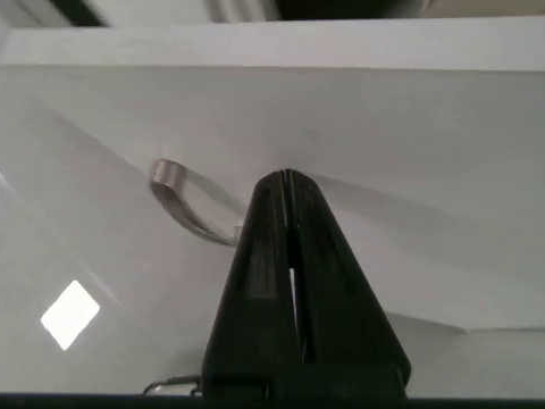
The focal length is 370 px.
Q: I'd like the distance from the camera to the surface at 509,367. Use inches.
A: 27.0 inches
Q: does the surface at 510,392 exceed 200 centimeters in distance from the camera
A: no
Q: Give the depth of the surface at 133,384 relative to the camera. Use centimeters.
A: 90.3 centimeters
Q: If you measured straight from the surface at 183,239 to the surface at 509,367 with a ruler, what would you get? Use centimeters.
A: 75.3 centimeters
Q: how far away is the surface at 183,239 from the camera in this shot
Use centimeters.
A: 96.6 centimeters
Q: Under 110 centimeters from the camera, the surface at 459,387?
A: yes
